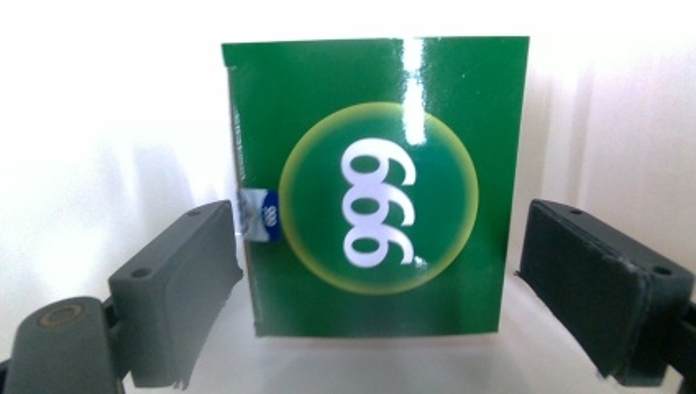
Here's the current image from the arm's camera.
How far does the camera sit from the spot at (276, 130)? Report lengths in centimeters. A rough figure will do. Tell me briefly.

The camera is separated from the spot at (276, 130) by 9 cm.

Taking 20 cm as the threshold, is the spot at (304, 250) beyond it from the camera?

no

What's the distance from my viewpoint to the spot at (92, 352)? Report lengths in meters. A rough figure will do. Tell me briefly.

In this image, the depth of the spot at (92, 352) is roughly 0.05 m.

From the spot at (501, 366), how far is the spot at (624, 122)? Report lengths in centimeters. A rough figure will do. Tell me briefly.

The distance of the spot at (501, 366) from the spot at (624, 122) is about 14 cm.

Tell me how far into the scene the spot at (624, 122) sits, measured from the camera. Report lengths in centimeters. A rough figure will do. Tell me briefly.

In camera coordinates, the spot at (624, 122) has a depth of 17 cm.

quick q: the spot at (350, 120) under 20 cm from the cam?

yes

